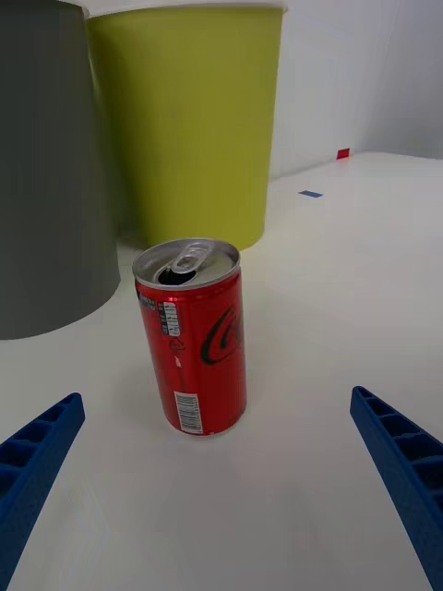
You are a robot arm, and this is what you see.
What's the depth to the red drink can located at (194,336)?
About 169 millimetres from the camera.

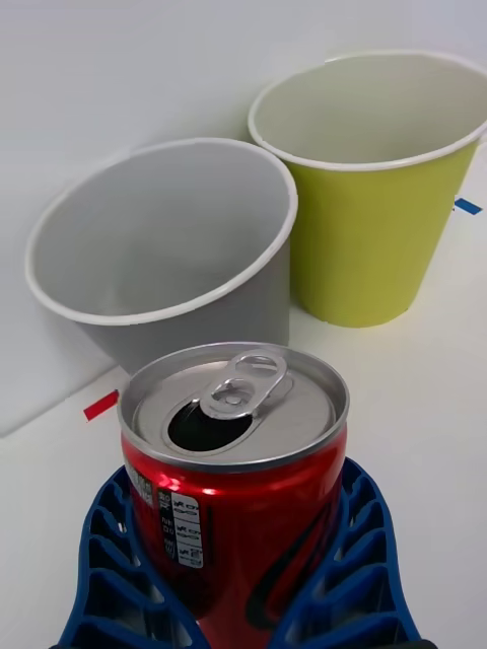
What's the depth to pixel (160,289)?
About 428 millimetres from the camera.

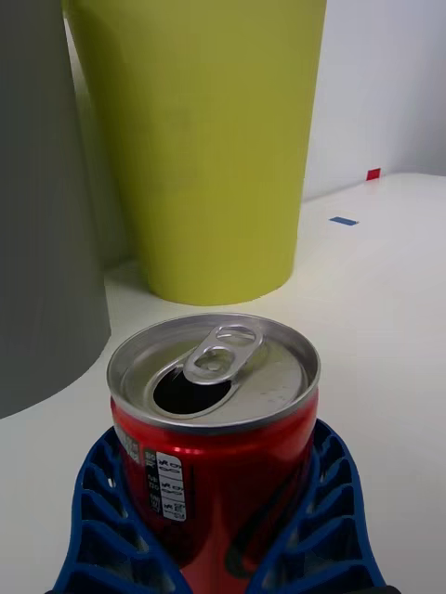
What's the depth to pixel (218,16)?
About 211 millimetres from the camera.

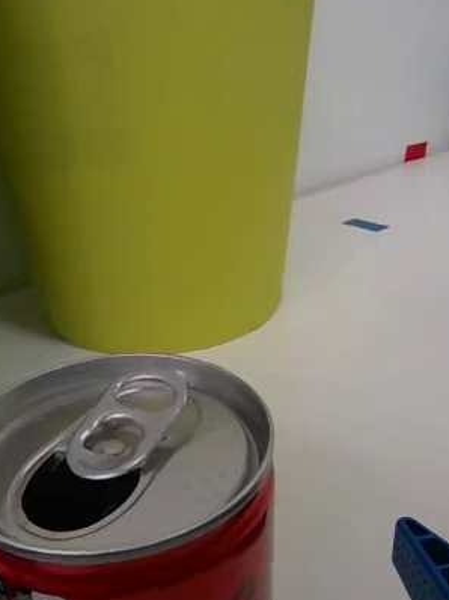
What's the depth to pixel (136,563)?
About 74 millimetres from the camera.

